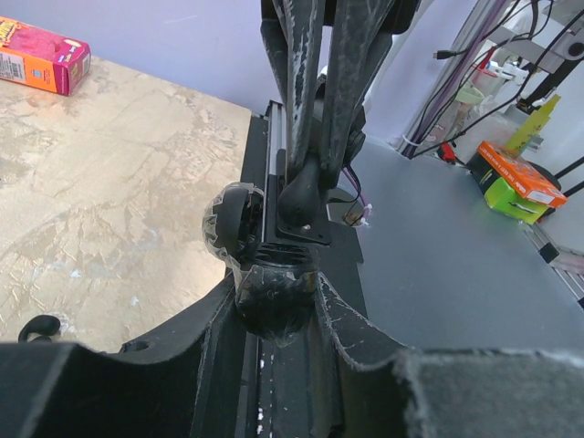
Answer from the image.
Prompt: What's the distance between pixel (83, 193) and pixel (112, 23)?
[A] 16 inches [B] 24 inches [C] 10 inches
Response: A

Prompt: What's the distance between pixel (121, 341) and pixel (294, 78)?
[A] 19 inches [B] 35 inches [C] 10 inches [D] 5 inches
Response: C

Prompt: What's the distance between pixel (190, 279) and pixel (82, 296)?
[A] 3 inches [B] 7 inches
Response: A

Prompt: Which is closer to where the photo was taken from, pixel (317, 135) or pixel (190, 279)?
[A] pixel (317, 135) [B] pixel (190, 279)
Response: A

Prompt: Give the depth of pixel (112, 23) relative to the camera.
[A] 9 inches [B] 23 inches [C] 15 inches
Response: B

